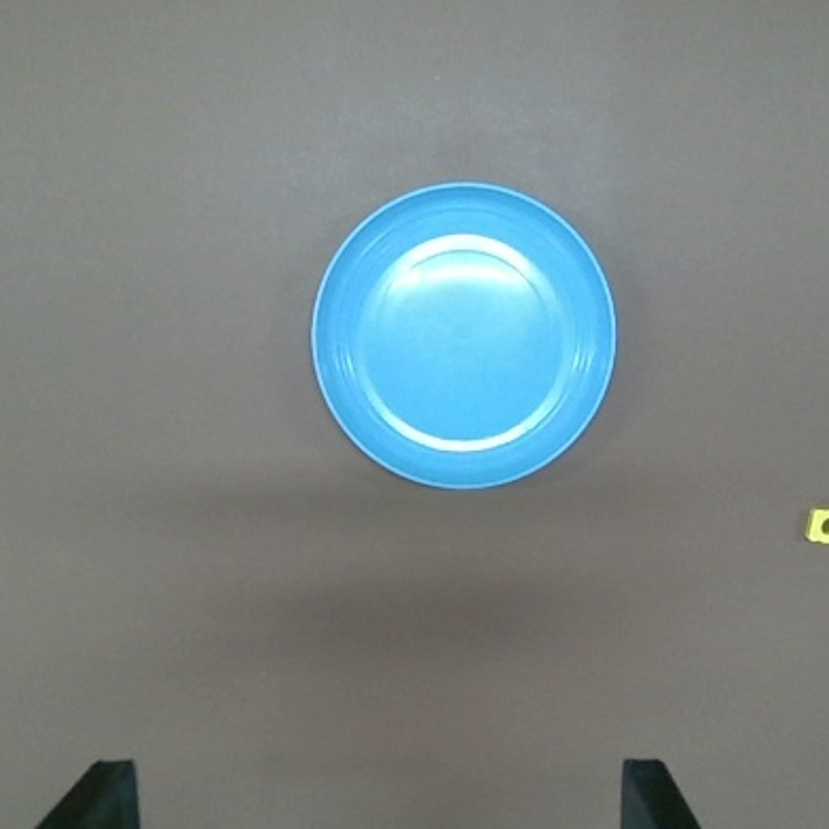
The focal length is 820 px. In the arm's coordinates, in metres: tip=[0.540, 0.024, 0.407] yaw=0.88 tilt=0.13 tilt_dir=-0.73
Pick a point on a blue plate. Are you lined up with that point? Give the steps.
Blue plate: at (466, 337)
Where the gripper would land: (421, 429)
Gap right in the picture ≈ 0.031 m
Gap up in the picture ≈ 0.061 m
Picture right, in the arm's axes = (cos(yaw), sin(yaw)) = (cos(0.88), sin(0.88)) = (0.637, 0.771)
Picture up, in the arm's axes = (-sin(yaw), cos(yaw)) = (-0.771, 0.637)
Move = gap right × picture right + gap up × picture up = 0.031 × (0.637, 0.771) + 0.061 × (-0.771, 0.637) = (-0.027, 0.063) m
Target = tip + move = (0.540, 0.024) + (-0.027, 0.063) = (0.513, 0.087) m
Distance to move = √((-0.027)² + 0.063²) = 0.069 m
Lined up (within 0.02 m)? 0.069 ≥ 0.02, so no
